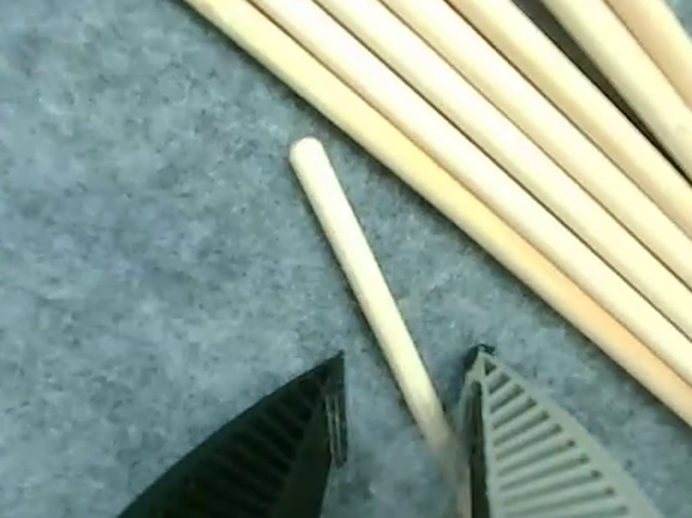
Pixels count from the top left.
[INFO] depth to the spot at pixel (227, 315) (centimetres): 11.7
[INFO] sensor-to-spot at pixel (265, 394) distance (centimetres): 12.2
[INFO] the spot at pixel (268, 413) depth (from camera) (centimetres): 10.9
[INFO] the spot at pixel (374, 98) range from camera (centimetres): 9.9
